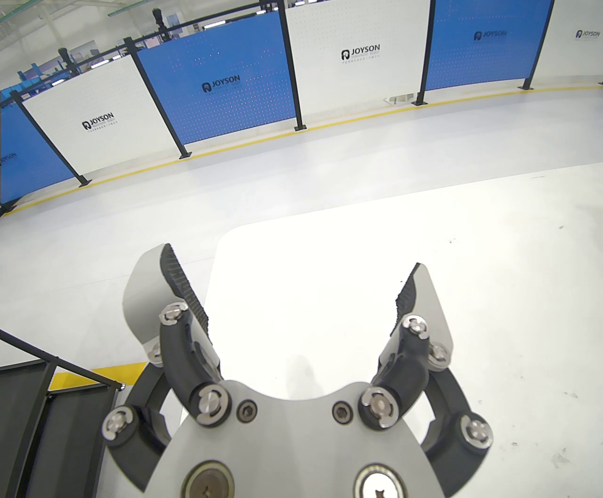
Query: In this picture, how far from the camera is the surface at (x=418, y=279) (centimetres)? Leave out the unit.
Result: 11
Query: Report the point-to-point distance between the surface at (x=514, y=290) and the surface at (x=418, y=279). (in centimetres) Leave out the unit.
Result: 28
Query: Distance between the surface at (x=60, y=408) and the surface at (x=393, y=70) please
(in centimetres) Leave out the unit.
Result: 354
